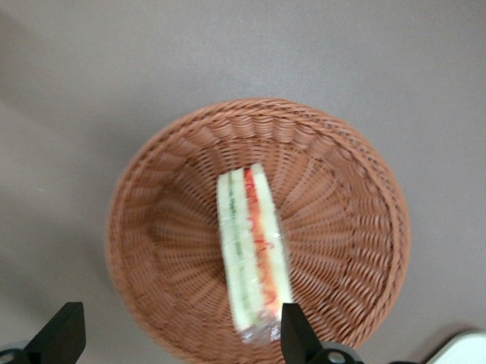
Operator: Which way should the gripper move sideways to get away from the sandwich, left or right?
(A) right
(B) left
Robot: B
Operator: Tell me: which way should the gripper move sideways to avoid the tray near (464, 353), left or right?
(A) right
(B) left
Robot: B
Operator: Ignoring horizontal offset, is the basket near (147, 188) down or up from the sandwich in the frame?
(A) up
(B) down
Robot: A
